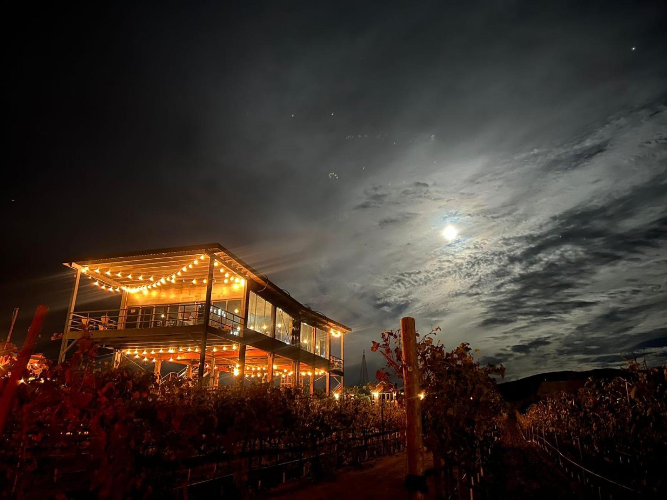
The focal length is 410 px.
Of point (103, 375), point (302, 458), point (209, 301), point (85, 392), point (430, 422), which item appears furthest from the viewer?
point (209, 301)

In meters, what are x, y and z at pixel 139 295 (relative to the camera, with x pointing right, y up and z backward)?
(-11.17, -2.60, -23.38)

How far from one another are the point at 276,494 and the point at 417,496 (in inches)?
260

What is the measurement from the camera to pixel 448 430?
8984 mm

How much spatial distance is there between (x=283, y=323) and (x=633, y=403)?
18998mm

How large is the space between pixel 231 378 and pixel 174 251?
469 inches

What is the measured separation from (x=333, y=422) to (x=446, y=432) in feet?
22.8

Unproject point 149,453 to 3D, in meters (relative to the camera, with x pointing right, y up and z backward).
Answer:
(-2.99, -3.32, -6.61)

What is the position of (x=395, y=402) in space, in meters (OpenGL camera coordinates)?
(3.83, -9.43, -25.12)

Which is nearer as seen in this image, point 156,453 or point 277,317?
point 156,453

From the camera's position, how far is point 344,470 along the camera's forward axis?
1494 cm

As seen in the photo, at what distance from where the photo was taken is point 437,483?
29.7 feet

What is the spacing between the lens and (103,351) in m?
24.6

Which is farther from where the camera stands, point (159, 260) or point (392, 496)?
point (159, 260)

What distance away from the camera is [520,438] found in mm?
46000

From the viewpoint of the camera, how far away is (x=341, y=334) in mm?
34812

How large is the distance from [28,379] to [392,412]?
21542mm

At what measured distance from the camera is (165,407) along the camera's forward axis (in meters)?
6.01

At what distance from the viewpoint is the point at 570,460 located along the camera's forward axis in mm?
18391

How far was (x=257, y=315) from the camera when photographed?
922 inches

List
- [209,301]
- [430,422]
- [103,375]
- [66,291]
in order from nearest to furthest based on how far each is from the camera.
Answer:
[103,375] → [430,422] → [209,301] → [66,291]

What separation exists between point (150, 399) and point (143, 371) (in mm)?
941

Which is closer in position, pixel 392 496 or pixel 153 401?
pixel 153 401
